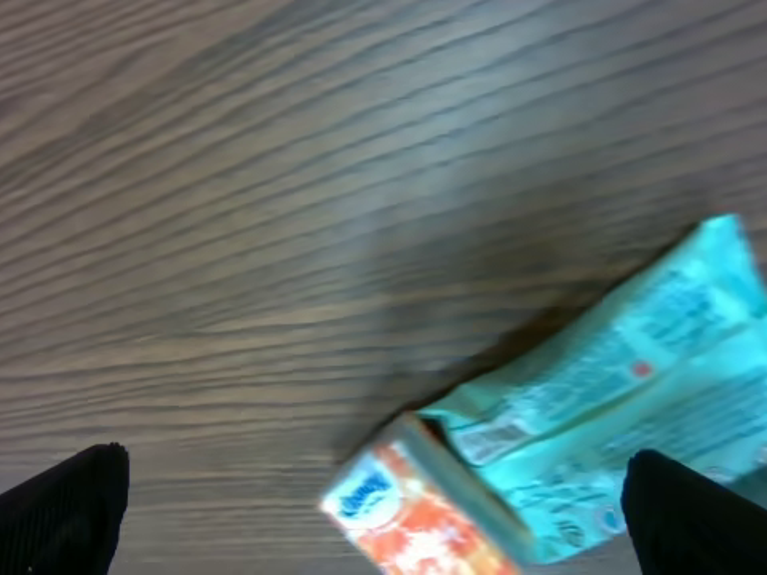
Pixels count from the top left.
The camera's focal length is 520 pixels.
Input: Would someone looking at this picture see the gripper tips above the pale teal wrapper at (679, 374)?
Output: no
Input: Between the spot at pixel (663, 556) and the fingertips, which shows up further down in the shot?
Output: the spot at pixel (663, 556)
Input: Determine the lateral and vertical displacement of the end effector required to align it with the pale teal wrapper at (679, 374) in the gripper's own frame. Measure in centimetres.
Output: 9.8 centimetres right, 2.6 centimetres down
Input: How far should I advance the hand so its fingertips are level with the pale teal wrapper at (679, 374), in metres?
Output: 0.071 metres
